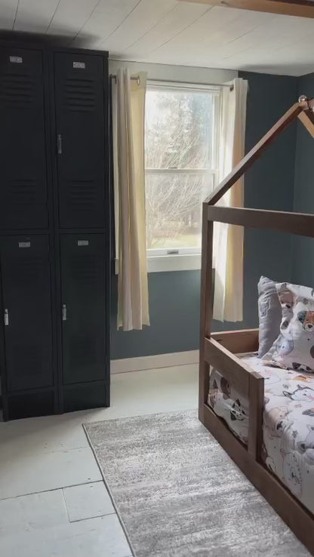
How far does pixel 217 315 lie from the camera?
12.2 feet

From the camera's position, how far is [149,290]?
3621mm

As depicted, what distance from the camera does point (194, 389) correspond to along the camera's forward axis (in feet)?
11.1

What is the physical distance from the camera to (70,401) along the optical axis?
3066 mm

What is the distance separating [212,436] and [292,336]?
0.70 meters

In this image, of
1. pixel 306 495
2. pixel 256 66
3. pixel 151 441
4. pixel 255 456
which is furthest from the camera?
pixel 256 66

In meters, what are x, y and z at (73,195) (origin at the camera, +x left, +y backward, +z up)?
(0.47, -2.84, 0.47)

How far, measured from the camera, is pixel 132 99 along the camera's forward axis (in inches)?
127

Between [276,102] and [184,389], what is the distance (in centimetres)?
218

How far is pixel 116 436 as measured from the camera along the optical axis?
277 centimetres

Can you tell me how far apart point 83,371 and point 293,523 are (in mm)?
1477

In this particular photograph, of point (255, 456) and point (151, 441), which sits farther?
point (151, 441)

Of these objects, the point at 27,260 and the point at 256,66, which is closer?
the point at 27,260

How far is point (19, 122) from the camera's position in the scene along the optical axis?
2.68m

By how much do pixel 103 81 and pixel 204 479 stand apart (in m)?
2.14

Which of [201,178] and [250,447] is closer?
[250,447]

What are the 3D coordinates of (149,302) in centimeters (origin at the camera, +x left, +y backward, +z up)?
(5, -364, -17)

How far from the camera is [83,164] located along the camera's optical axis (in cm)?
283

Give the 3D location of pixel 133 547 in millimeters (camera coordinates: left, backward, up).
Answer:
(88, -1936, -1032)

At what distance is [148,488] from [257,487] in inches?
19.6

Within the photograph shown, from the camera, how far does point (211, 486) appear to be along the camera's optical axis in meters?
2.32

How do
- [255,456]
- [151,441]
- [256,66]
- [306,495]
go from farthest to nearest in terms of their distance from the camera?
[256,66] → [151,441] → [255,456] → [306,495]

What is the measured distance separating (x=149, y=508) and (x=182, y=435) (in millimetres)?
650
